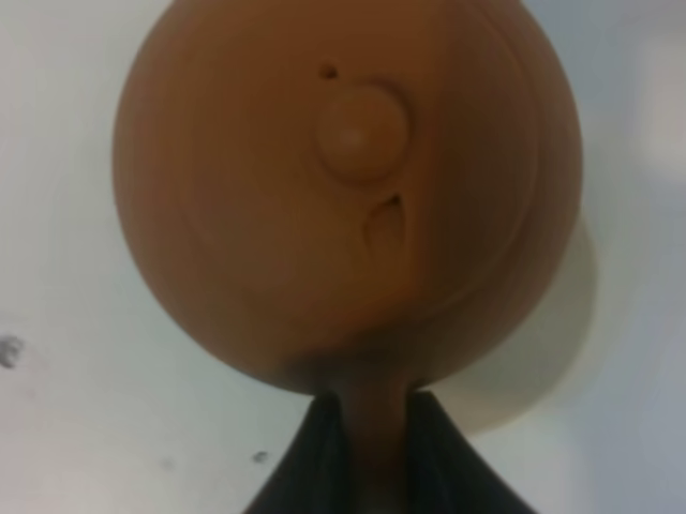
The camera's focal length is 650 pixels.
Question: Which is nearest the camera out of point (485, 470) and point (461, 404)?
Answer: Point (485, 470).

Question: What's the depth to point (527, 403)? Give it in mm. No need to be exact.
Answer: 224 millimetres.

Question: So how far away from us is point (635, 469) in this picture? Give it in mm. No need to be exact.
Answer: 229 millimetres.

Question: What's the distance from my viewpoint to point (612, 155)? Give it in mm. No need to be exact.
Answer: 225 millimetres.

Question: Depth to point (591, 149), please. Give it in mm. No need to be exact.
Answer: 223 millimetres.

